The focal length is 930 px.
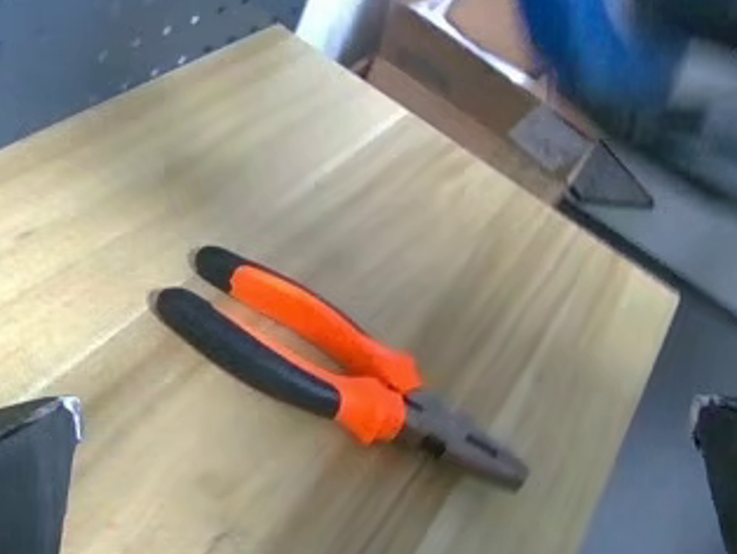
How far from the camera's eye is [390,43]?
1.135 meters

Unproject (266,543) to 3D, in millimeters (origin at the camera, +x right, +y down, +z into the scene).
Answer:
(-34, 89, 302)

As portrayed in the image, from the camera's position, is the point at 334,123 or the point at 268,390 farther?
the point at 334,123

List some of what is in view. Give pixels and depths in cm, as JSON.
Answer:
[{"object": "pliers", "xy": [372, 411], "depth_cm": 34.6}]

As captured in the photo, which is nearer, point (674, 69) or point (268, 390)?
point (674, 69)

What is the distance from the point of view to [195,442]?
0.320 metres

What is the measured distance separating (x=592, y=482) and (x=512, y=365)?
0.065 m

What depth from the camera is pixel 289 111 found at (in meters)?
0.498

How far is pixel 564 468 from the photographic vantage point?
0.392 meters

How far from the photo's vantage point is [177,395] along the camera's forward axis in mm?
332

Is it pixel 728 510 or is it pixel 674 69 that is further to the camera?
pixel 674 69

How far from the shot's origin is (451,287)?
0.449 metres

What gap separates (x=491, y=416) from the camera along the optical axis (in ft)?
1.300

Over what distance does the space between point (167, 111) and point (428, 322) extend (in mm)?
163

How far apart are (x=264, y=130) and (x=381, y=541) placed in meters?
0.233

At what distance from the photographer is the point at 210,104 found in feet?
1.546

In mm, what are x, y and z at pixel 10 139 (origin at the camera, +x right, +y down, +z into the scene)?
(-150, -57, 387)

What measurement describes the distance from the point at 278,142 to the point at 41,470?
39.3cm
